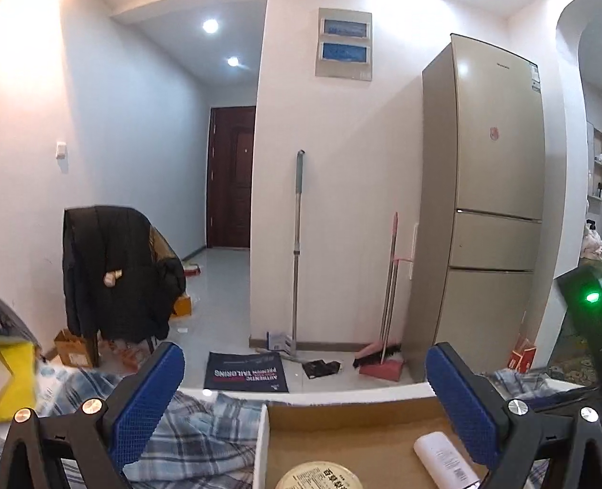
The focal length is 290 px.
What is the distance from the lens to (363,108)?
4.832ft

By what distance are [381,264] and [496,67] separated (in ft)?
4.030

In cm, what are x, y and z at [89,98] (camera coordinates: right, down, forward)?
(-150.0, -106.5, 148.1)

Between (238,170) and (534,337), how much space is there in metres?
4.004

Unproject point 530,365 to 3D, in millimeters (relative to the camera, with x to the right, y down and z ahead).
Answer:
(1331, 682, 1195)

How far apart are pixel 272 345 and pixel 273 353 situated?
57 millimetres

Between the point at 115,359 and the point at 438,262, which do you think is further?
the point at 115,359

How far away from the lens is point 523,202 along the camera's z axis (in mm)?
1034

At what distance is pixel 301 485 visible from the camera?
6.50 inches

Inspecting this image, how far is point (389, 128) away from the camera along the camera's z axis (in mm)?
1482

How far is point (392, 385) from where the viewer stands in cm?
139.5

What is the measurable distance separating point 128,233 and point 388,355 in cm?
149.5

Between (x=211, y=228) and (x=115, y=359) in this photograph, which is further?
(x=211, y=228)

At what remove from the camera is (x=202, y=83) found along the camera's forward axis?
3.514m

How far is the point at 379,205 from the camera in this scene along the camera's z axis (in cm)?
155.7

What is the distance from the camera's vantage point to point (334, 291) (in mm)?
1656

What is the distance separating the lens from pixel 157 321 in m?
1.284

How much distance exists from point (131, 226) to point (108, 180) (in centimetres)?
112.1

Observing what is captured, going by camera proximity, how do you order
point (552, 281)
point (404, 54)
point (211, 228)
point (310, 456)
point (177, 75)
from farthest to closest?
1. point (211, 228)
2. point (177, 75)
3. point (404, 54)
4. point (552, 281)
5. point (310, 456)

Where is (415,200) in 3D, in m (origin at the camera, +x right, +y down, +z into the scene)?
(0.639, -0.251, 1.536)

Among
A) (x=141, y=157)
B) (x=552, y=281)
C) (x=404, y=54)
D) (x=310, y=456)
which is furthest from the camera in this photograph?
(x=141, y=157)

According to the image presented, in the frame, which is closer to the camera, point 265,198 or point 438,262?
point 438,262

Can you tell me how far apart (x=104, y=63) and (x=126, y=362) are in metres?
2.121
